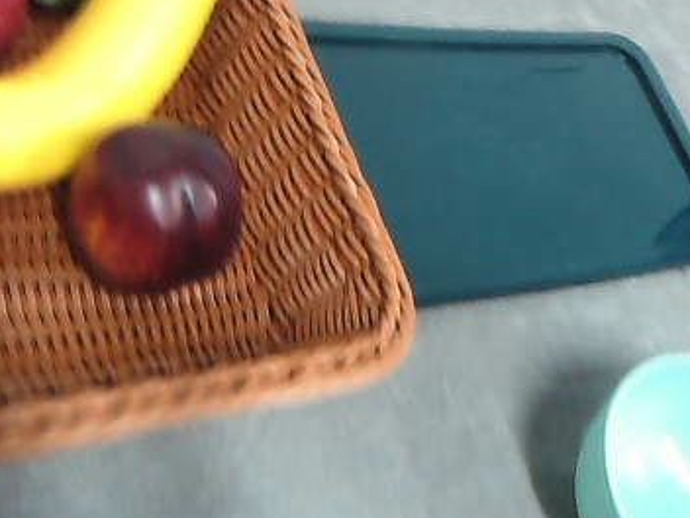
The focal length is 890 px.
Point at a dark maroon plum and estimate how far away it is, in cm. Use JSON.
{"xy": [155, 203], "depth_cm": 30.5}
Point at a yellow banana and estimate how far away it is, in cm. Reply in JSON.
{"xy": [49, 73], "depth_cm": 32.6}
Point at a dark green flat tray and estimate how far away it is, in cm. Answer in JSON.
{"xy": [512, 154], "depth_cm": 49.0}
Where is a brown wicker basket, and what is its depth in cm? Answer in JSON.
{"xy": [130, 362], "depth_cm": 34.5}
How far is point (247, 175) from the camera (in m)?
0.384
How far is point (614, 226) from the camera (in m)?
0.500
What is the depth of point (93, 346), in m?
0.341
